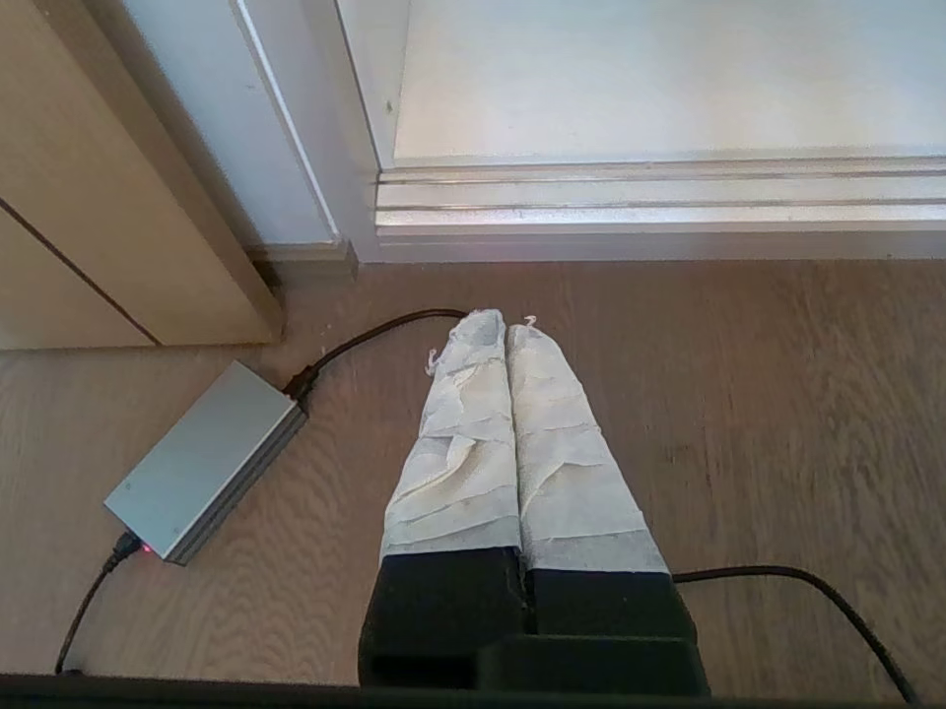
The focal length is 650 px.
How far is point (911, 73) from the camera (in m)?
0.827
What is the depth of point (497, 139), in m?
0.841
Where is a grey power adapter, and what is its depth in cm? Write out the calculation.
Pixel: (172, 500)
Endpoints: (140, 537), (275, 390)
Size in pixels = sqrt((275 - 140)^2 + (537 - 390)^2) = 200 px
Actual size ≈ 20.4 cm
Distance = focal length * actual size / size in pixels = 650 * 20.4 / 200 = 66.3 cm
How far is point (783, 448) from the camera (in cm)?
71.3
